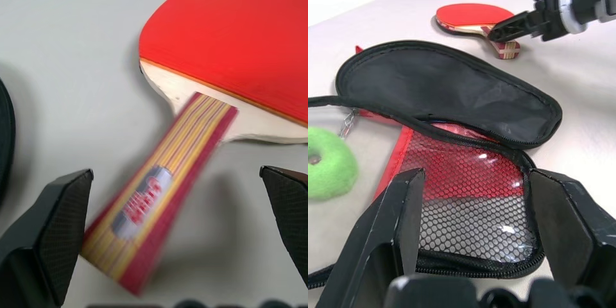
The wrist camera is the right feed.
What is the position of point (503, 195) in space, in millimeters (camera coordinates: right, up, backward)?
(30, -30, -188)

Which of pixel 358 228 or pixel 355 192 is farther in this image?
pixel 355 192

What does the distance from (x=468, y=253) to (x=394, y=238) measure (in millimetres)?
96

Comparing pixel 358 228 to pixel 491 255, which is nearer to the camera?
pixel 358 228

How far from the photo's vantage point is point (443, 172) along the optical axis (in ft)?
0.639

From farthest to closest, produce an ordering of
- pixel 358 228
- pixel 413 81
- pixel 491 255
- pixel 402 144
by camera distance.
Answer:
pixel 413 81 > pixel 402 144 > pixel 491 255 > pixel 358 228

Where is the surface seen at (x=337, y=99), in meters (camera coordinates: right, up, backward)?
(-0.117, 0.051, -0.236)

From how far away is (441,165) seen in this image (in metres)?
0.199

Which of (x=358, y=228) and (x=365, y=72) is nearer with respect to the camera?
(x=358, y=228)

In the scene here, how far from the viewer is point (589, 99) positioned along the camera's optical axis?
0.947 ft

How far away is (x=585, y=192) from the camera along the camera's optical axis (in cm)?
7.6

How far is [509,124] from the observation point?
0.756 ft

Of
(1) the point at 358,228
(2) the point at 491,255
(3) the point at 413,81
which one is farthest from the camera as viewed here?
(3) the point at 413,81

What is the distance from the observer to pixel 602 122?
26.2 centimetres

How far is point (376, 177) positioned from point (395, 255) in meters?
0.143

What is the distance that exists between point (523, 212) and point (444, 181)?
2.36 inches

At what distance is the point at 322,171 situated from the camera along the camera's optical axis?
6.91 inches

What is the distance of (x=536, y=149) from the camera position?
22.9 cm

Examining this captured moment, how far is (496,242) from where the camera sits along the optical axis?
157 millimetres

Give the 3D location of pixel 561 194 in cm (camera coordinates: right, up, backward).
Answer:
(3.0, -1.2, -7.7)

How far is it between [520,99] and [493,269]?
191 millimetres

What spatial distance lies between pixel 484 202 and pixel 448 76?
17.8 cm
